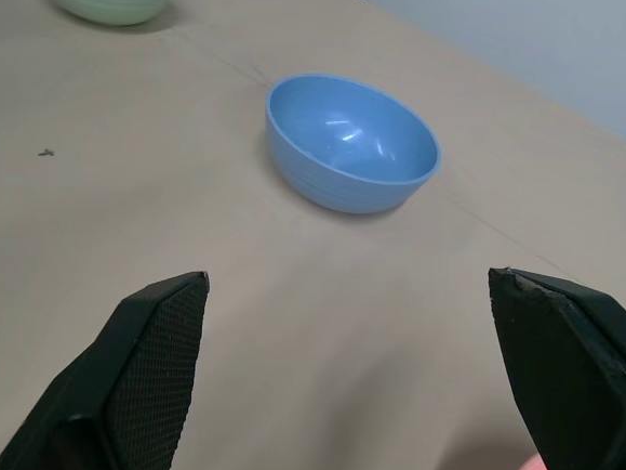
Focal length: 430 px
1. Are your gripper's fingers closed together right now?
No, the fingers are wide apart.
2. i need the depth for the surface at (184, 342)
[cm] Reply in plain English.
Depth: 8.4 cm.
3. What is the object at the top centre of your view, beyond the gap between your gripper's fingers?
A blue bowl
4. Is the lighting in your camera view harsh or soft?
Fairly soft
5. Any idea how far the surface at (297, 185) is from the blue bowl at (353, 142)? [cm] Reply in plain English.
Roughly 8.0 cm in a straight line.
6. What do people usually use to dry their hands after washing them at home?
A towel
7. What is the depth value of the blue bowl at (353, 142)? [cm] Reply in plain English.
33.5 cm, roughly.
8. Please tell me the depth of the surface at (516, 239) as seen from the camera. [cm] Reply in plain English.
Maybe 33.6 cm.
